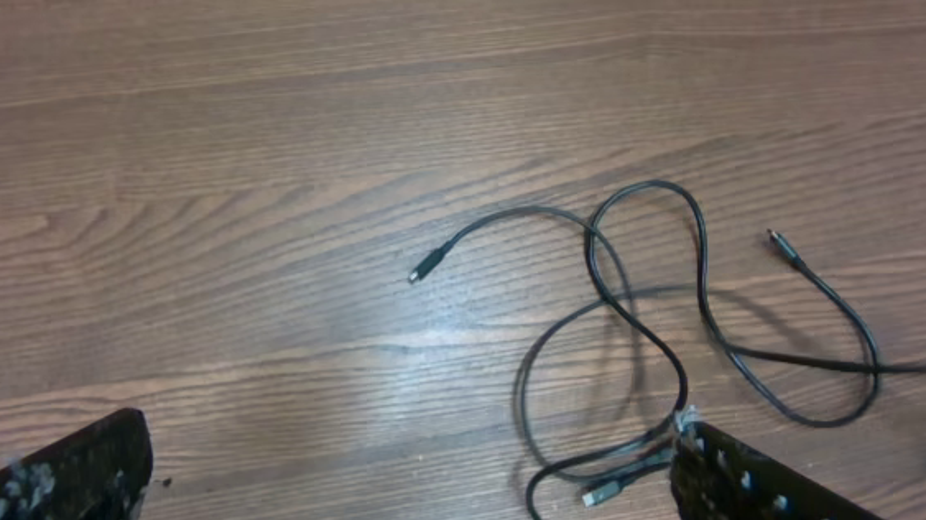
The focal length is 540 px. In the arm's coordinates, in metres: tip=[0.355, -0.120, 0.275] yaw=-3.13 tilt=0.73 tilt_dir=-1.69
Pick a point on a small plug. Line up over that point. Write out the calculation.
Small plug: pixel (436, 255)
Where the gripper would land: (371, 410)
Error right in the image ~ 0.044 m
Error up in the image ~ 0.110 m
Image right, in the arm's axes = (cos(yaw), sin(yaw)) = (cos(-3.13), sin(-3.13)) = (-1.000, -0.012)
Image up, in the arm's axes = (-sin(yaw), cos(yaw)) = (0.012, -1.000)
Move = error right * image right + error up * image up = 0.044 * (-1.000, -0.012) + 0.110 * (0.012, -1.000) = (-0.043, -0.111) m
Goal = tip + move = (0.355, -0.120) + (-0.043, -0.111) = (0.312, -0.231) m
Distance to move = sqrt((-0.043)**2 + (-0.111)**2) = 0.119 m
Already lined up (within 0.02 m)? 0.119 >= 0.02, so no
